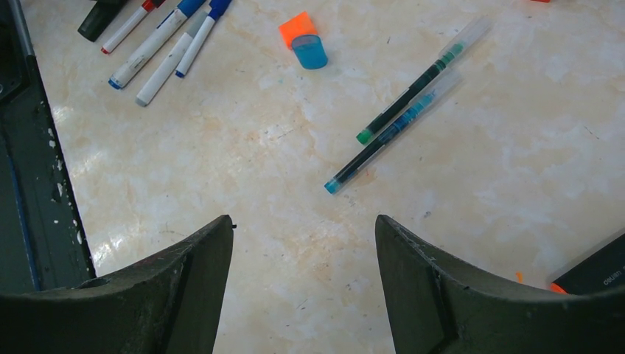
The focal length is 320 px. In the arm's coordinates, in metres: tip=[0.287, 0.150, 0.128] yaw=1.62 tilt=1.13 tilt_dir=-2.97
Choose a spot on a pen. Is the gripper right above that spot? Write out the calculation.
Pen: pixel (446, 82)
Where the gripper would land: (341, 238)
Gap right in the image ~ 0.090 m
Gap up in the image ~ 0.124 m
Image right, in the arm's axes = (cos(yaw), sin(yaw)) = (cos(1.62), sin(1.62)) = (-0.049, 0.999)
Image up, in the arm's axes = (-sin(yaw), cos(yaw)) = (-0.999, -0.049)
Move = gap right * image right + gap up * image up = 0.090 * (-0.049, 0.999) + 0.124 * (-0.999, -0.049) = (-0.128, 0.084) m
Target = tip + move = (0.287, 0.150) + (-0.128, 0.084) = (0.159, 0.234) m
Distance to move = sqrt((-0.128)**2 + 0.084**2) = 0.153 m
Lined up (within 0.02 m)? 0.153 >= 0.02, so no
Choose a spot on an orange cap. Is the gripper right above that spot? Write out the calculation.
Orange cap: pixel (298, 27)
Where the gripper would land: (341, 238)
Gap right in the image ~ -0.035 m
Gap up in the image ~ 0.193 m
Image right, in the arm's axes = (cos(yaw), sin(yaw)) = (cos(1.62), sin(1.62)) = (-0.049, 0.999)
Image up, in the arm's axes = (-sin(yaw), cos(yaw)) = (-0.999, -0.049)
Move = gap right * image right + gap up * image up = -0.035 * (-0.049, 0.999) + 0.193 * (-0.999, -0.049) = (-0.191, -0.044) m
Target = tip + move = (0.287, 0.150) + (-0.191, -0.044) = (0.096, 0.106) m
Distance to move = sqrt((-0.191)**2 + (-0.044)**2) = 0.196 m
Lined up (within 0.02 m)? 0.196 >= 0.02, so no
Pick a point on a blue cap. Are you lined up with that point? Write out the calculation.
Blue cap: pixel (306, 44)
Where the gripper would land: (341, 238)
Gap right in the image ~ -0.022 m
Gap up in the image ~ 0.161 m
Image right, in the arm's axes = (cos(yaw), sin(yaw)) = (cos(1.62), sin(1.62)) = (-0.049, 0.999)
Image up, in the arm's axes = (-sin(yaw), cos(yaw)) = (-0.999, -0.049)
Move = gap right * image right + gap up * image up = -0.022 * (-0.049, 0.999) + 0.161 * (-0.999, -0.049) = (-0.160, -0.030) m
Target = tip + move = (0.287, 0.150) + (-0.160, -0.030) = (0.127, 0.120) m
Distance to move = sqrt((-0.160)**2 + (-0.030)**2) = 0.163 m
Lined up (within 0.02 m)? 0.163 >= 0.02, so no
